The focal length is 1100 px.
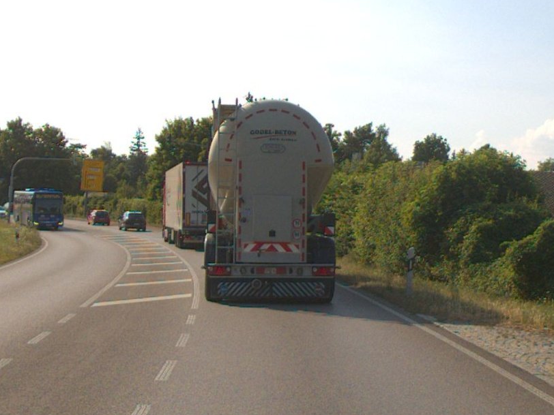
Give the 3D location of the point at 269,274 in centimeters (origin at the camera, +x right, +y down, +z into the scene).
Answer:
(-14, 120, 2069)

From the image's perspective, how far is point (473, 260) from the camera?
2752cm

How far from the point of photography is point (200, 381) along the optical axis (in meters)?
10.7

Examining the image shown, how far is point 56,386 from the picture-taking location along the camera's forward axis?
1030 cm

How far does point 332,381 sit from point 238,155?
413 inches

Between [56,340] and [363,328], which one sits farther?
[363,328]

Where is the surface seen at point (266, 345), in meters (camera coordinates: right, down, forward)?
(-0.13, 1.65, 13.77)

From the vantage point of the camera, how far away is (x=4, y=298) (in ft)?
70.1

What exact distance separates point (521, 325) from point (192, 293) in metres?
8.37

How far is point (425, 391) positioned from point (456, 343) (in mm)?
4555

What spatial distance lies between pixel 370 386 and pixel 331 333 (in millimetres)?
5075

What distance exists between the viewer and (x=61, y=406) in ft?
30.4

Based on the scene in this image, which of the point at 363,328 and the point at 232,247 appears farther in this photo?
the point at 232,247

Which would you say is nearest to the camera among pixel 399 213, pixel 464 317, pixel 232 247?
pixel 464 317

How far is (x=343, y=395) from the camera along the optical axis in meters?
9.94

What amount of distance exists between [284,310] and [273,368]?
7.78 metres

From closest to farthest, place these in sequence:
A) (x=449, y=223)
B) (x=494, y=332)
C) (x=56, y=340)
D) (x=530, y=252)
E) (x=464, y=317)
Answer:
(x=56, y=340), (x=494, y=332), (x=464, y=317), (x=530, y=252), (x=449, y=223)

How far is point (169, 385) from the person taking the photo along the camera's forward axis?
10346 mm

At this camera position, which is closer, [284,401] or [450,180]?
[284,401]

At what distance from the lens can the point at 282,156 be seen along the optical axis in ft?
68.8

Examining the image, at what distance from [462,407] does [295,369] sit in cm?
271

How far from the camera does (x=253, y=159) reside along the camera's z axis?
21.0 meters

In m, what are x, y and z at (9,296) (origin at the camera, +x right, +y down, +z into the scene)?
(-5.28, 1.69, 22.16)
